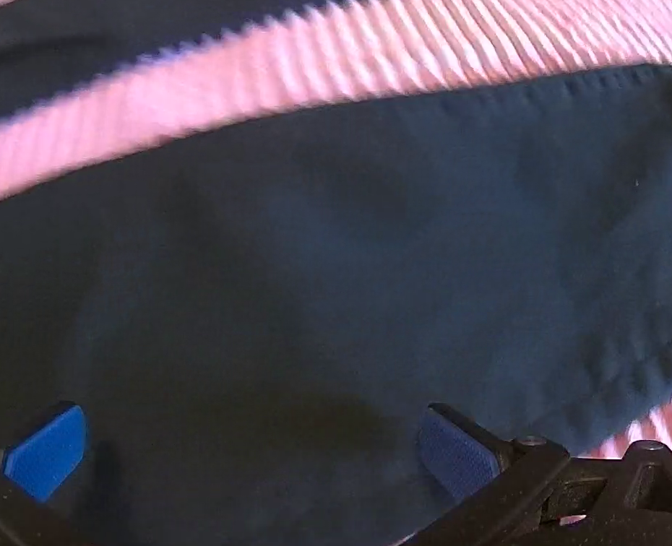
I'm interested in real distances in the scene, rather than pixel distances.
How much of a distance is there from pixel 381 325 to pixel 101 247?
12.4 cm

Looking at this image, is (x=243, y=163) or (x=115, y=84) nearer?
(x=243, y=163)

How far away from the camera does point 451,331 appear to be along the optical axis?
0.20 metres

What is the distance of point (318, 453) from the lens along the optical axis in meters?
0.16

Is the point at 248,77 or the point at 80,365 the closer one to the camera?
the point at 80,365

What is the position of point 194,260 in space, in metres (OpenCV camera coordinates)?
(-0.055, -0.005, 0.208)

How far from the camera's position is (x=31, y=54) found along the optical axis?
1.127 ft

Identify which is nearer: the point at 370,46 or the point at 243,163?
the point at 243,163

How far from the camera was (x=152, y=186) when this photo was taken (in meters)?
0.23

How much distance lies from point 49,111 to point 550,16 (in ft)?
1.21

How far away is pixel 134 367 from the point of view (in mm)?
183

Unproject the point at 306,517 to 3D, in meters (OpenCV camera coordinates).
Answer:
(-0.007, 0.072, 0.150)

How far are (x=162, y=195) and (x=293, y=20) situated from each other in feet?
0.65

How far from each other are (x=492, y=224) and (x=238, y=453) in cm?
13.9

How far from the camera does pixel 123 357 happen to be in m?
0.19

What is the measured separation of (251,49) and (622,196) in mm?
244

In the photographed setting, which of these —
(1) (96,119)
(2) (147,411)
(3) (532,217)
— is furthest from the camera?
(1) (96,119)

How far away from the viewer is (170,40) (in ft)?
1.13

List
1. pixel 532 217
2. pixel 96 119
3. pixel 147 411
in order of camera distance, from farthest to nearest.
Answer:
pixel 96 119
pixel 532 217
pixel 147 411

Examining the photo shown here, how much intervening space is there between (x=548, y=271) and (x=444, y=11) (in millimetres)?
245

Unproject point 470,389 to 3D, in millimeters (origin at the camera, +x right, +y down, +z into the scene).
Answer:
(47, 39, 181)

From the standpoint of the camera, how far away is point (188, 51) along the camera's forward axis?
337 millimetres

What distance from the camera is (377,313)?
0.20 m
